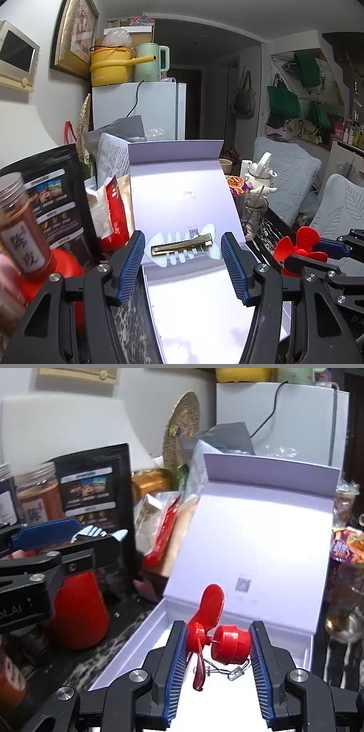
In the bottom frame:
- I'd like the distance from the camera to the point at <266, 499>.
a: 37.8 centimetres
b: 64.6 centimetres
- a: 37.8 centimetres
- Estimate depth: the point at <309, 653>.
a: 82.3 centimetres
b: 14.5 centimetres
c: 46.1 centimetres
d: 25.9 centimetres
- d: 25.9 centimetres
- What is the depth value of the open box at <224, 731>?
a: 48.7 centimetres
b: 10.7 centimetres
c: 5.0 centimetres
d: 22.9 centimetres
- d: 22.9 centimetres
- What's nearer the camera in this picture, the red container at <78, 610> or the small red fan at <220, 638>?
a: the small red fan
b: the red container
- a: the small red fan
- Need the closer of the point at <73, 426> and the point at <38, 682> to the camera.
a: the point at <38, 682>
b: the point at <73, 426>
- a: the point at <38, 682>
